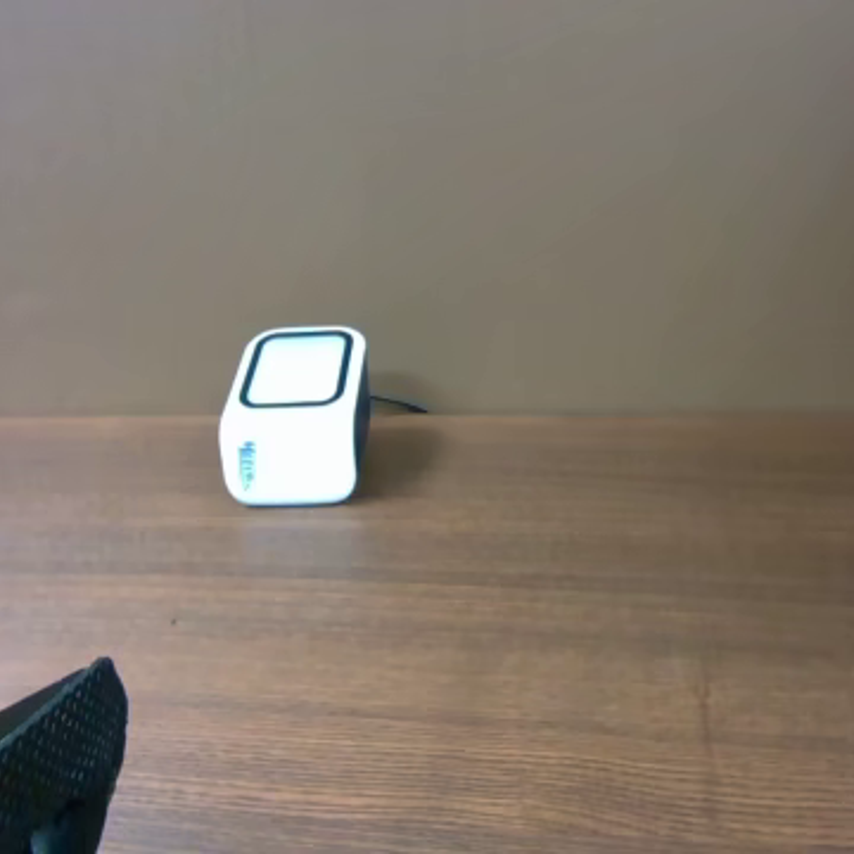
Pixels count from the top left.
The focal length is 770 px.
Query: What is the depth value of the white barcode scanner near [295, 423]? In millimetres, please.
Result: 503 mm
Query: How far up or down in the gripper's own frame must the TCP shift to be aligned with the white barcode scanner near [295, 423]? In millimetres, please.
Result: 137 mm down
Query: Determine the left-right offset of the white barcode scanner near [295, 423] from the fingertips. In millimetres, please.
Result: 134 mm to the left
